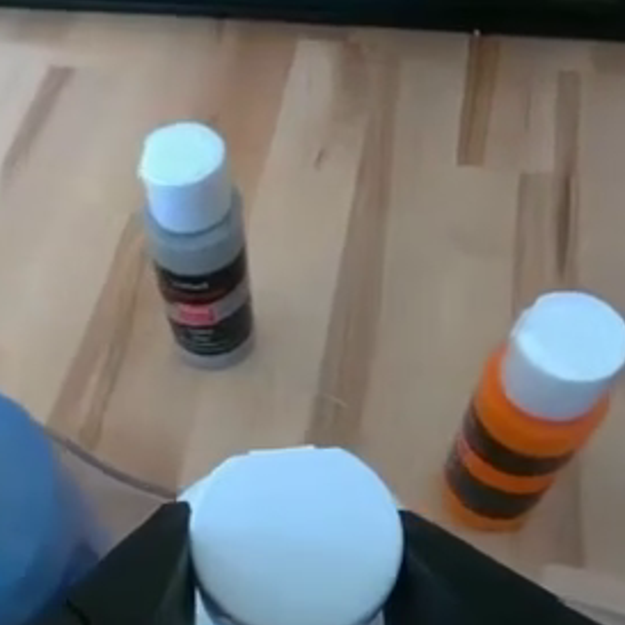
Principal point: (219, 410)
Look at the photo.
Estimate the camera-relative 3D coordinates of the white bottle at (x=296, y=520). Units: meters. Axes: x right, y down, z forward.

0.010, 0.014, 0.092

